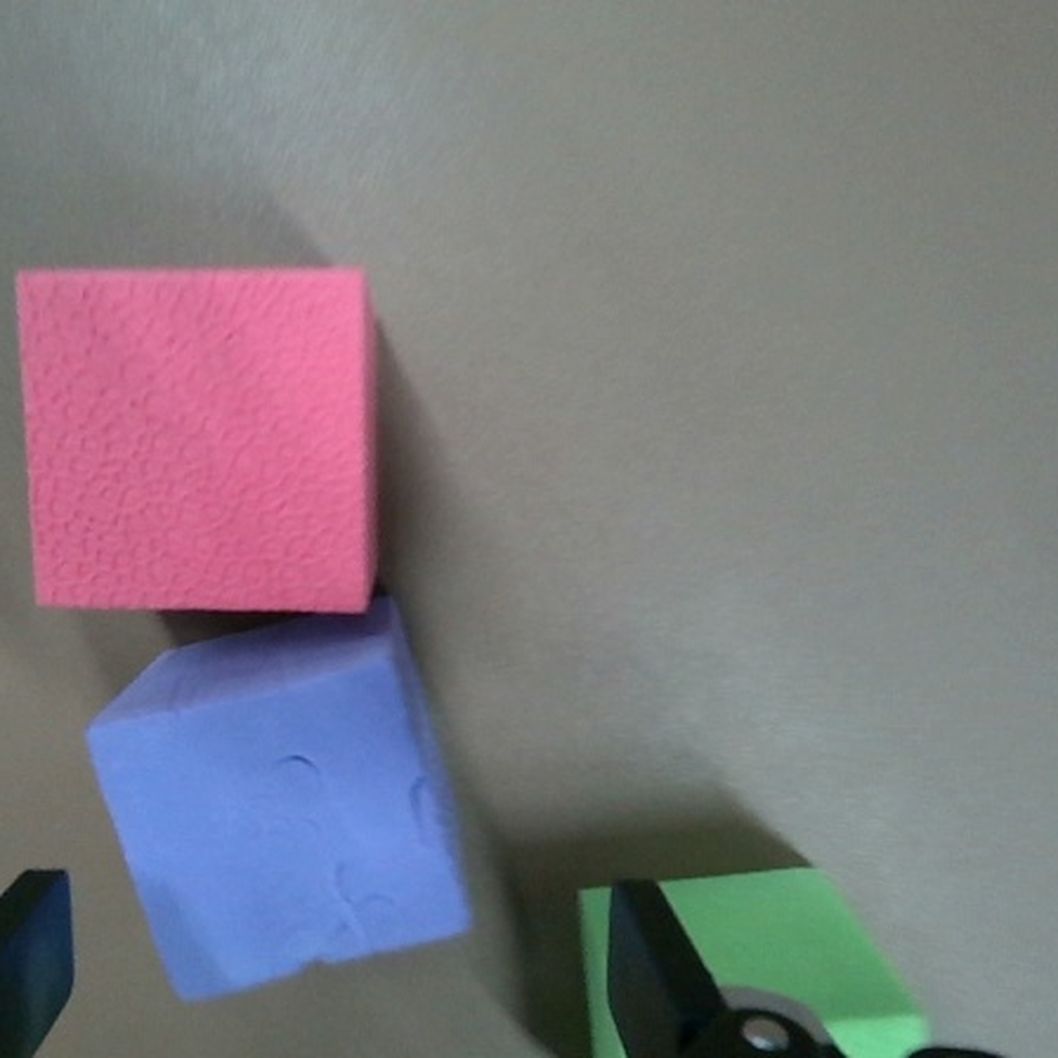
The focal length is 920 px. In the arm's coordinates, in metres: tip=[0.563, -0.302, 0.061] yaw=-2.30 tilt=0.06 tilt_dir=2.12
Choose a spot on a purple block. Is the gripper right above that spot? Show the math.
Purple block: pixel (275, 785)
Where the gripper would land: (342, 923)
Error right in the image ≈ -0.011 m
Error up in the image ≈ 0.026 m
Image right, in the arm's axes = (cos(yaw), sin(yaw)) = (cos(-2.30), sin(-2.30)) = (-0.666, -0.746)
Image up, in the arm's axes = (-sin(yaw), cos(yaw)) = (0.746, -0.666)
Move = error right × image right + error up × image up = -0.011 × (-0.666, -0.746) + 0.026 × (0.746, -0.666) = (0.027, -0.009) m
Target = tip + move = (0.563, -0.302) + (0.027, -0.009) = (0.590, -0.311) m
Length of the move = √(0.027² + (-0.009)²) = 0.028 m
Lined up (within 0.02 m)? 0.028 ≥ 0.02, so no
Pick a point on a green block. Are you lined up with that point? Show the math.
Green block: pixel (773, 931)
Where the gripper would land: (342, 923)
Error right in the image ≈ 0.094 m
Error up in the image ≈ -0.027 m
Image right, in the arm's axes = (cos(yaw), sin(yaw)) = (cos(-2.30), sin(-2.30)) = (-0.666, -0.746)
Image up, in the arm's axes = (-sin(yaw), cos(yaw)) = (0.746, -0.666)
Move = error right × image right + error up × image up = 0.094 × (-0.666, -0.746) + (-0.027) × (0.746, -0.666) = (-0.083, -0.052) m
Target = tip + move = (0.563, -0.302) + (-0.083, -0.052) = (0.480, -0.354) m
Length of the move = √((-0.083)² + (-0.052)²) = 0.098 m
Lined up (within 0.02 m)? 0.098 ≥ 0.02, so no
